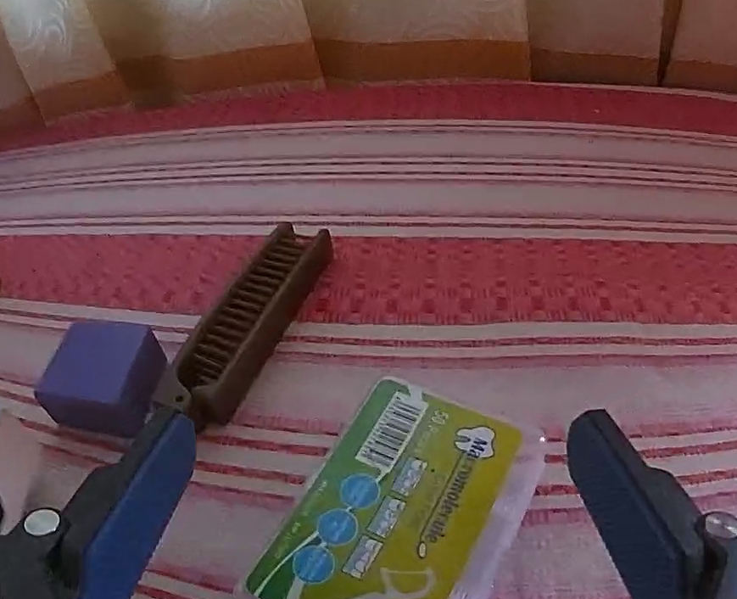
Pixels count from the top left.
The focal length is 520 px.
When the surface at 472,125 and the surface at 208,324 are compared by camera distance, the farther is the surface at 472,125.
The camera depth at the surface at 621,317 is 18.4 centimetres.
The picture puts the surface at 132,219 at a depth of 26.6 centimetres.
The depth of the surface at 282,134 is 31.5 centimetres.
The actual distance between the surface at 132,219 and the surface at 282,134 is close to 10.9 centimetres.
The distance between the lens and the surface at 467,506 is 11.7 centimetres.
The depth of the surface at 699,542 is 6.4 centimetres.
